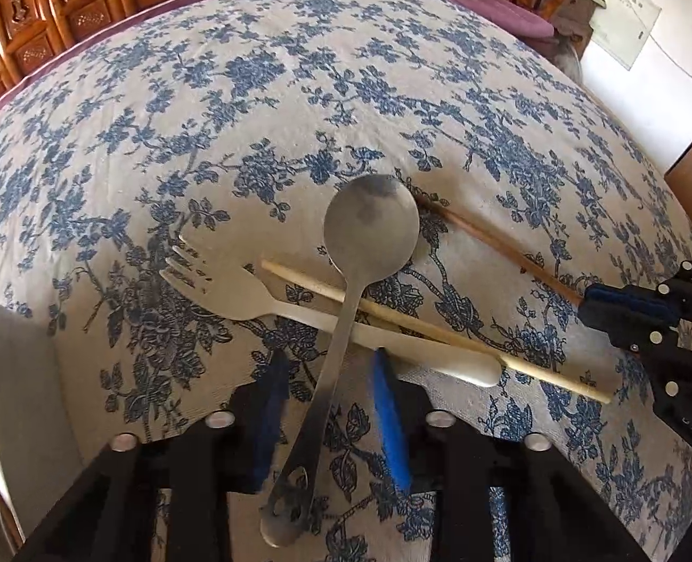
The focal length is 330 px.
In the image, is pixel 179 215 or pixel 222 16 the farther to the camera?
pixel 222 16

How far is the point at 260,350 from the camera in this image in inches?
5.16

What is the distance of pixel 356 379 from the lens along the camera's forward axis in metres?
0.129

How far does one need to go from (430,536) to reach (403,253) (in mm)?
126

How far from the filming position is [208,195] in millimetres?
161

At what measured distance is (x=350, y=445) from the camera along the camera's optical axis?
118 mm

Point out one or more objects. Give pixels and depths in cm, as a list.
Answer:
- white plastic fork [246, 294]: 13.9 cm
- metal spoon [371, 227]: 14.2 cm
- pale chopstick [432, 332]: 13.8 cm

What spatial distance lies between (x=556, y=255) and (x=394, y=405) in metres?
0.139

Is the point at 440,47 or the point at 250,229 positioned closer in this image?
the point at 250,229

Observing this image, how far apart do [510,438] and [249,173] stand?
18.7cm

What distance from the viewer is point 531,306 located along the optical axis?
14.8cm

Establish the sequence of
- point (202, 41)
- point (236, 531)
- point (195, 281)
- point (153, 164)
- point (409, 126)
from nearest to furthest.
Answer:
1. point (236, 531)
2. point (195, 281)
3. point (153, 164)
4. point (409, 126)
5. point (202, 41)

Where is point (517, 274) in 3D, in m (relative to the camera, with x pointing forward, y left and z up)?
(0.154, -0.090, 0.003)

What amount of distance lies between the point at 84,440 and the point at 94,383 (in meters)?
0.030

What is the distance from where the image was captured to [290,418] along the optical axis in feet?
0.396

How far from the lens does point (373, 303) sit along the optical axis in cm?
13.9

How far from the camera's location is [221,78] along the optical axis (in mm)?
209

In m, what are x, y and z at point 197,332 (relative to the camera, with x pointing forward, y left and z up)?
(0.132, 0.064, -0.023)
